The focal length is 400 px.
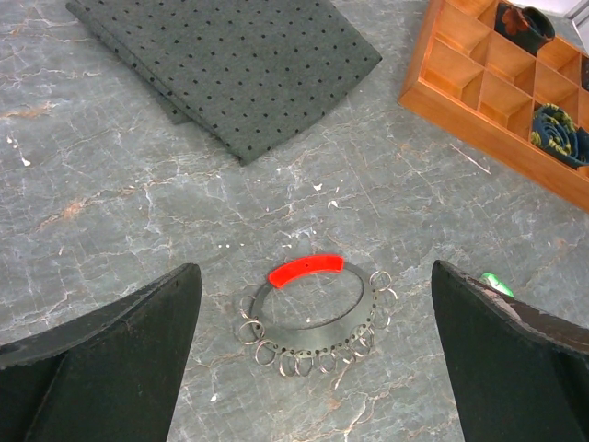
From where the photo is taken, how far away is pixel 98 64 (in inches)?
15.90

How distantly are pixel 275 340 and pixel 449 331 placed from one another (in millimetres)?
258

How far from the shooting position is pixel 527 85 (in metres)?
0.557

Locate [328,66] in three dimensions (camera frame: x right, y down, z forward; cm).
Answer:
(3.8, -17.3, 44.6)

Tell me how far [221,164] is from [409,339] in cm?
26.3

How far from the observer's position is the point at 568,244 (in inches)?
20.46

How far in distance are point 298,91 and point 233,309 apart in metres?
0.243

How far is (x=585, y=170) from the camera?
1.905 ft

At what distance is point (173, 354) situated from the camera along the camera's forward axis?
0.395 feet

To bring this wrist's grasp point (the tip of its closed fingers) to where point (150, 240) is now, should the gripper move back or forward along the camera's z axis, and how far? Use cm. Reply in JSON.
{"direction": "forward", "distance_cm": 21.3}

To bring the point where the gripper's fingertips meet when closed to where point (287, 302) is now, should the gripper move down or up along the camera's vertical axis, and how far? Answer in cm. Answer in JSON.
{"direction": "down", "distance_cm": 5.8}

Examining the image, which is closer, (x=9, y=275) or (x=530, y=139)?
(x=9, y=275)

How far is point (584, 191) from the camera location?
52.0 centimetres

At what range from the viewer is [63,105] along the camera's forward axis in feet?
1.246

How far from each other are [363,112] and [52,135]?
329mm

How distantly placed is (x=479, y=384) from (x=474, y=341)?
0.011 m

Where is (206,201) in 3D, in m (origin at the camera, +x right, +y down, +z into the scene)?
(-0.084, -0.019, 0.389)

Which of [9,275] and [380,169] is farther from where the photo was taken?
[380,169]

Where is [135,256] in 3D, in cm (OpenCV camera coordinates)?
(-13.7, 3.1, 35.4)

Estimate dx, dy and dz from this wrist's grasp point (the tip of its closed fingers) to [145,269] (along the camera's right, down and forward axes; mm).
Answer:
(-136, 23, 203)

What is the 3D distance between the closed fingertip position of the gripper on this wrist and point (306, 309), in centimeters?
24.1

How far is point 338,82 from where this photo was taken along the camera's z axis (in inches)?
17.55

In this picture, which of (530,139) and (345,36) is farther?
(530,139)

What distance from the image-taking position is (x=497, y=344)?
90mm

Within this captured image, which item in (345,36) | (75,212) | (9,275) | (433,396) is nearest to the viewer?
(9,275)

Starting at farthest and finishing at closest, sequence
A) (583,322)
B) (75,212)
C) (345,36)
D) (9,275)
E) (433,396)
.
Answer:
(583,322)
(345,36)
(433,396)
(75,212)
(9,275)

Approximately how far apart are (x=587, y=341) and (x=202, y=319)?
1.039ft
